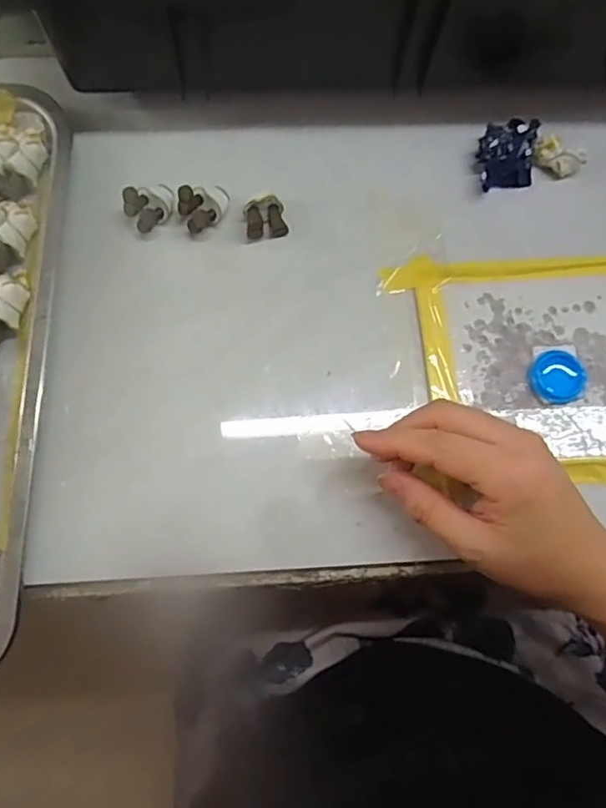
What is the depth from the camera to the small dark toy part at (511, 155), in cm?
36.6
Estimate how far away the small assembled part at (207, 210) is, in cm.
36.3
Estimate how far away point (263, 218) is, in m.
0.35
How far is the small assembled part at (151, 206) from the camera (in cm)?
36.2
